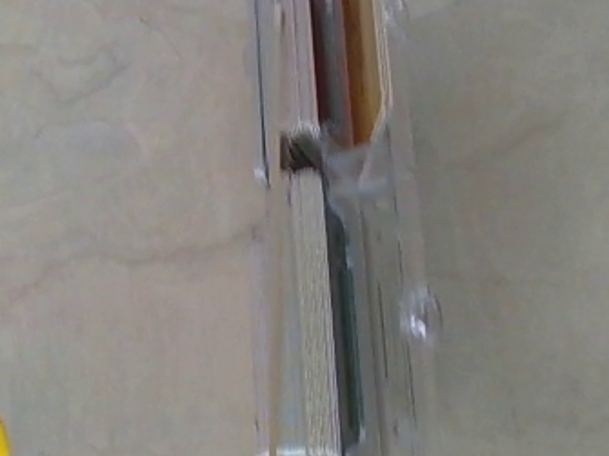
Which is further off, the rack located at (388, 226) or the spot at pixel (66, 51)? Use a full sentence. -> Of the rack located at (388, 226) and the spot at pixel (66, 51), the one with the larger depth is the spot at pixel (66, 51).
depth from camera for the spot at pixel (475, 168)
Use a full sentence. -> In camera coordinates, the spot at pixel (475, 168) has a depth of 29.8 cm.
Depth of the spot at pixel (549, 88) from the viewer? Tell me briefly. -> The spot at pixel (549, 88) sits 29.0 cm from the camera.
